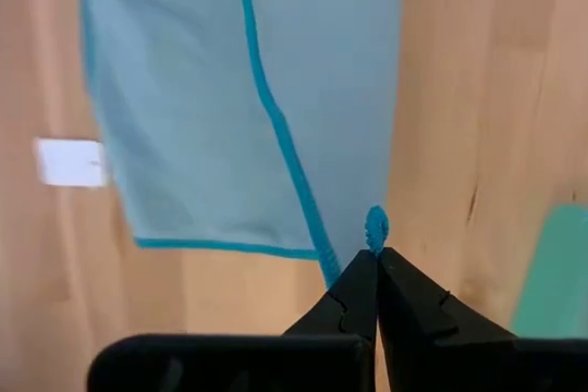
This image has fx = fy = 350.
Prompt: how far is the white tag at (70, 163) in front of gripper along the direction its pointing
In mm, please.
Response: 166 mm

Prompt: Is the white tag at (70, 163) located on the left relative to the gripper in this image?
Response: yes

